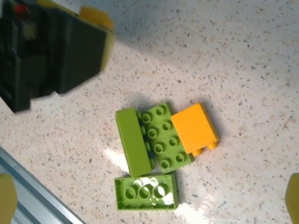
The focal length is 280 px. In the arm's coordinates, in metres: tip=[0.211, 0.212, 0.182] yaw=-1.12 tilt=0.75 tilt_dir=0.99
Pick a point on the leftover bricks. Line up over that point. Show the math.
Leftover bricks: pixel (155, 153)
Spot straight below the gripper: (232, 151)
Error right in the picture ≈ -0.071 m
Error up in the picture ≈ -0.001 m
Picture right, in the arm's axes = (cos(yaw), sin(yaw)) = (cos(-1.12), sin(-1.12)) = (0.436, -0.900)
Picture up, in the arm's axes = (-sin(yaw), cos(yaw)) = (0.900, 0.436)
Move = error right * picture right + error up * picture up = -0.071 * (0.436, -0.900) + (-0.001) * (0.900, 0.436) = (-0.032, 0.063) m
Target = tip + move = (0.211, 0.212) + (-0.032, 0.063) = (0.179, 0.275) m
Distance to move = sqrt((-0.032)^2 + 0.063^2) = 0.071 m
Lined up before moving (within 0.02 m)? 0.071 >= 0.02, so no
